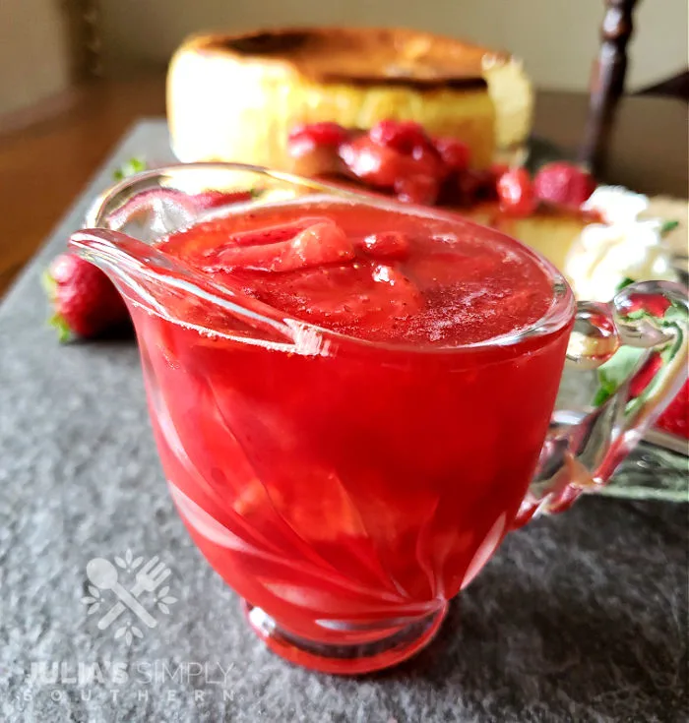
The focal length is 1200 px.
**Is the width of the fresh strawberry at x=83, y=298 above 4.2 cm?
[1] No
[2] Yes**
1

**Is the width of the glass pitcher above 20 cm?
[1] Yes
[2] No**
2

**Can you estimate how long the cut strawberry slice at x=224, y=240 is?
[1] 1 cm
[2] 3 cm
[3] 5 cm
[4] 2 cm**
2

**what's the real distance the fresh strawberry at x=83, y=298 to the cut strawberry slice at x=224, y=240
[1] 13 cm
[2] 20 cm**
1

